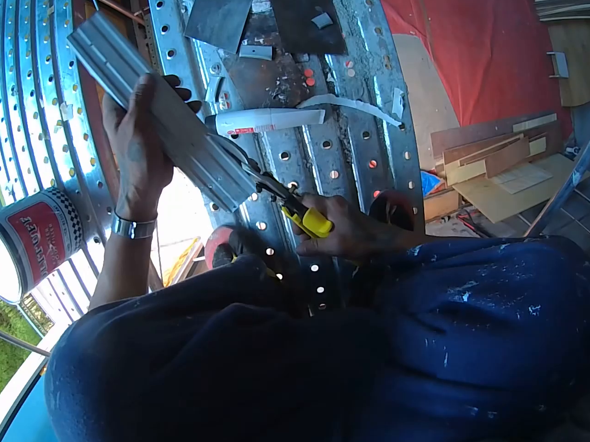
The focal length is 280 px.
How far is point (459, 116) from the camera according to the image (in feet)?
9.315

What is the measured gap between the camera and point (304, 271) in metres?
0.512

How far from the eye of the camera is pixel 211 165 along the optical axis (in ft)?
0.908

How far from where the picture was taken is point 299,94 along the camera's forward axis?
40.5cm

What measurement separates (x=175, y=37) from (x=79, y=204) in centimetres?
37.1

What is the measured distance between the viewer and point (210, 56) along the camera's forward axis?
37.7 cm

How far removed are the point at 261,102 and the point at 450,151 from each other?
3.273 metres

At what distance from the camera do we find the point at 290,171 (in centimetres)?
44.8

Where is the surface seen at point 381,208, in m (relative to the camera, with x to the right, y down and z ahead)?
(0.146, -0.021, 0.459)

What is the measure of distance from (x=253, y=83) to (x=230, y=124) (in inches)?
3.12

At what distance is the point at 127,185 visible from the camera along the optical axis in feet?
0.747

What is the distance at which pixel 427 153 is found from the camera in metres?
2.969

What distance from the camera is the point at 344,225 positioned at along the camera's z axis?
31.9cm

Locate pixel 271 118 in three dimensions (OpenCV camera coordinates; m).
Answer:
(-0.033, -0.148, 0.387)

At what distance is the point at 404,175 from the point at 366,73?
0.614 ft

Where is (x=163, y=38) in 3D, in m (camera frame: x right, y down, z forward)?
(-0.218, -0.304, 0.361)
